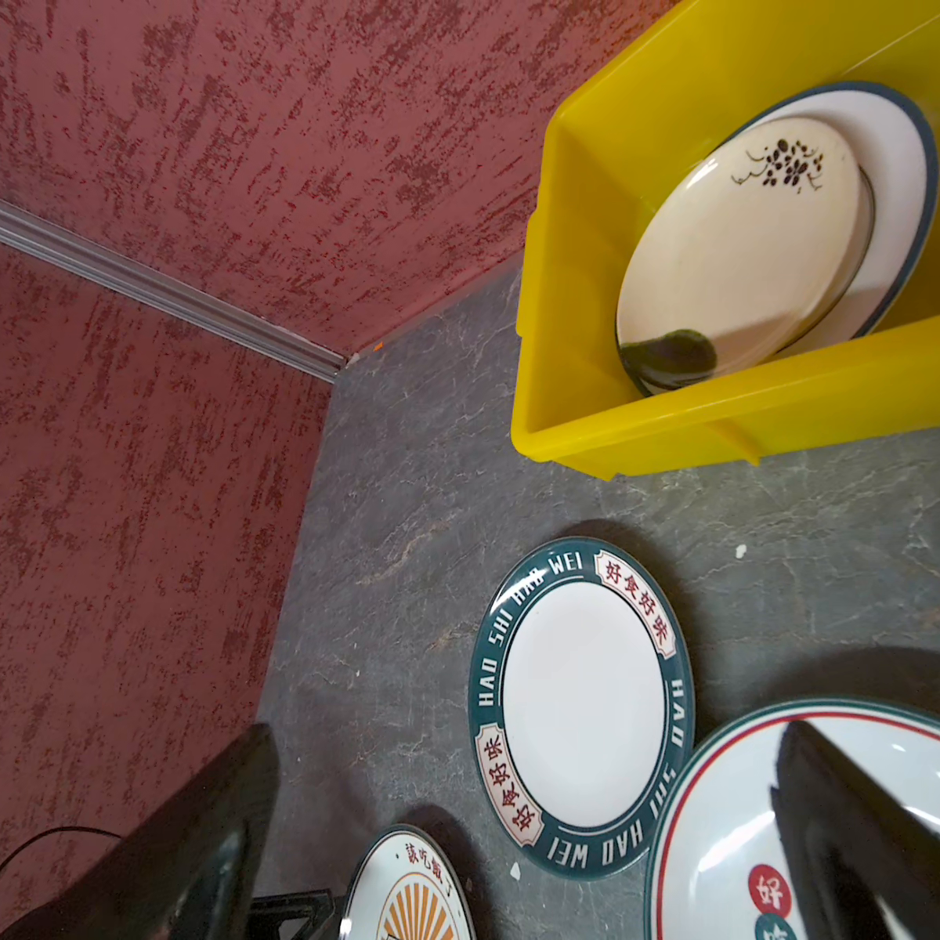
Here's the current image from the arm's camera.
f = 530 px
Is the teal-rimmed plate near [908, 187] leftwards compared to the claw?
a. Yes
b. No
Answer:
b
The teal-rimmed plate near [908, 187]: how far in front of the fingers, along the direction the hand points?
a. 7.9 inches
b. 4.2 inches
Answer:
a
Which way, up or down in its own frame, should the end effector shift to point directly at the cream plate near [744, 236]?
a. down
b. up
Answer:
b
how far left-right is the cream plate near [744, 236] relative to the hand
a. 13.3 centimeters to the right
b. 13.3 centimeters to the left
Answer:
a
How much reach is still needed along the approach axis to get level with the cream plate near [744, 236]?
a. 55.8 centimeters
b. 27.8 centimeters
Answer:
b
